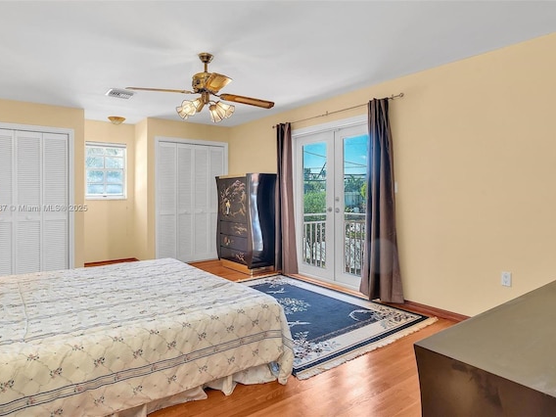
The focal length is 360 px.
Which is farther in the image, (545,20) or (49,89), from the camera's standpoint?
(49,89)

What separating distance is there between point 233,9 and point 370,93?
2.16 m

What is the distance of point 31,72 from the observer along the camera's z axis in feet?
11.6

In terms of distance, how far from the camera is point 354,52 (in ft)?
10.2

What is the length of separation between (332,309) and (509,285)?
1584mm

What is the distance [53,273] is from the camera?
301cm

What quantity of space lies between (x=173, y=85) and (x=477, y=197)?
10.8 feet

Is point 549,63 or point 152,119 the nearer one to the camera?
point 549,63

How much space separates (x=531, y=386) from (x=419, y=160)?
3366 millimetres

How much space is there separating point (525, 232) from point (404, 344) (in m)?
1.35

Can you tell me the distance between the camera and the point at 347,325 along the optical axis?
323 cm

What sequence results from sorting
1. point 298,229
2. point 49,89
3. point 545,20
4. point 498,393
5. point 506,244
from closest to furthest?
point 498,393
point 545,20
point 506,244
point 49,89
point 298,229

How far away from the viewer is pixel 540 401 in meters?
0.51

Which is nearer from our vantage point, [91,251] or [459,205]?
[459,205]

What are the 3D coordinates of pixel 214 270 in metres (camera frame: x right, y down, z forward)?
(-0.99, 0.98, 5.58)

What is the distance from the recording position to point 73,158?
16.3 ft

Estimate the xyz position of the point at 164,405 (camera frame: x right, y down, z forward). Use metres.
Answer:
(-0.64, 1.12, 2.02)

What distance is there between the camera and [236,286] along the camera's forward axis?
267 centimetres

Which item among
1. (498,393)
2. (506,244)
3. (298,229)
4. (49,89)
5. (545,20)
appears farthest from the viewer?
(298,229)

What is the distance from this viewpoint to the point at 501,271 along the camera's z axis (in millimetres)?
3069

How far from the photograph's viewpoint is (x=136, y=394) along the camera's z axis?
5.90ft

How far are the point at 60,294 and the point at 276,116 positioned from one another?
3.89 meters

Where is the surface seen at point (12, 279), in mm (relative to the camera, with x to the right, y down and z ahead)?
(-2102, 561, 2793)
